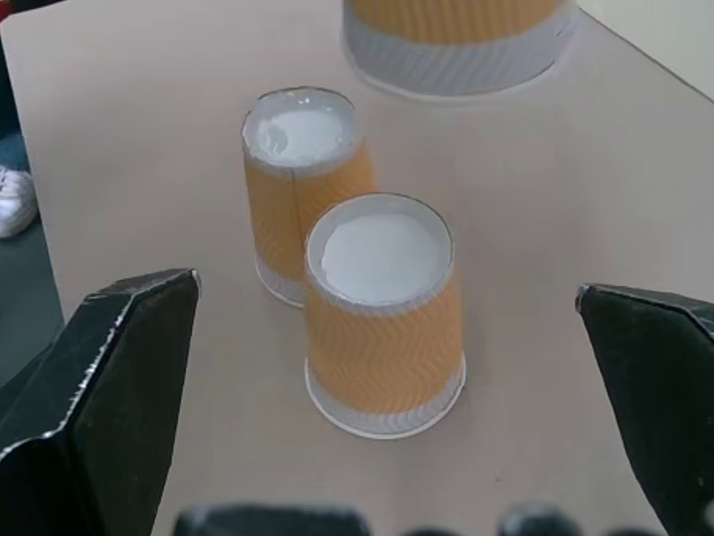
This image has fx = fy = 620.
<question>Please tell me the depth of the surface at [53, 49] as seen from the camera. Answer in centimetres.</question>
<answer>44.7 centimetres.</answer>
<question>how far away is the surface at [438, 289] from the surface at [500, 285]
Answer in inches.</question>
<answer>4.4 inches.</answer>
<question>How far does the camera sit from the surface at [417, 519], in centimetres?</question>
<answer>23.7 centimetres.</answer>
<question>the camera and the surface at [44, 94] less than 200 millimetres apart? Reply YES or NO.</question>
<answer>NO.</answer>
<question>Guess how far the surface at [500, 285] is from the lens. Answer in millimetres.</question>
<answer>302 millimetres.</answer>
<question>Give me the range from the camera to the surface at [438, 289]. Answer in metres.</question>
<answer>0.199 metres.</answer>
